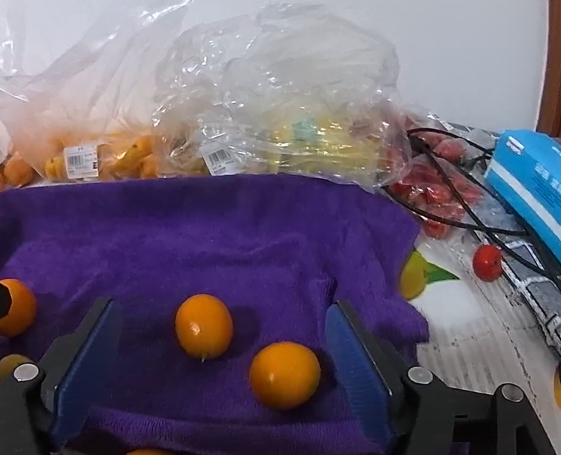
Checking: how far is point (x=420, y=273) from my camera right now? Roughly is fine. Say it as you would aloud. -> nine inches
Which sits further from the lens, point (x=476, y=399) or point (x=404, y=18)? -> point (x=404, y=18)
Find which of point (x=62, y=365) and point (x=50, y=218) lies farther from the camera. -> point (x=50, y=218)
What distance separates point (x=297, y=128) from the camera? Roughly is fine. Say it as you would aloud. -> ten inches
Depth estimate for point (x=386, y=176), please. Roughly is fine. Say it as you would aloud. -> ten inches
